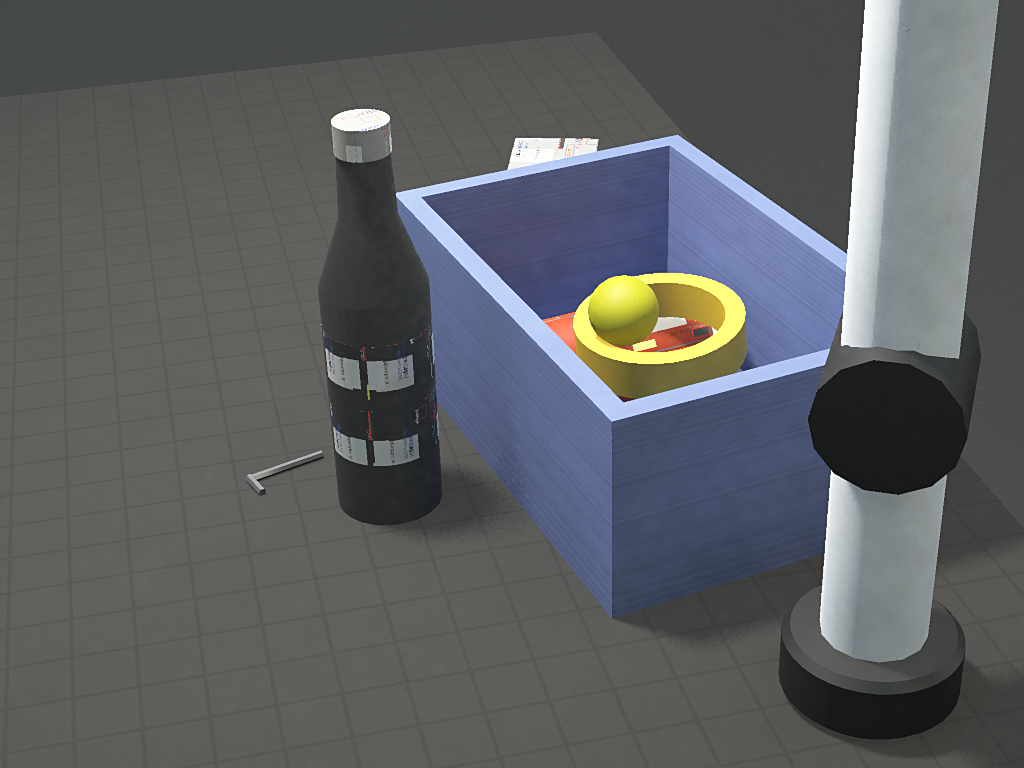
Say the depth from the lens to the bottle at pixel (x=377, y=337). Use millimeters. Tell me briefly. Depth: 906 millimetres.
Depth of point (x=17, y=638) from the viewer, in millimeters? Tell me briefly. Approximately 890 millimetres.
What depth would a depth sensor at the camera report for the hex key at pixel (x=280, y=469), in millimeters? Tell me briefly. Around 1015 millimetres.
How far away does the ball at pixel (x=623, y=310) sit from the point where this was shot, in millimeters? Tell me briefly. Approximately 948 millimetres.
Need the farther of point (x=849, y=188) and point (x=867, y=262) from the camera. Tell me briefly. I think point (x=849, y=188).
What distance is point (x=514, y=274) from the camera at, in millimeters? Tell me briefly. The camera is 1115 millimetres from point (x=514, y=274).
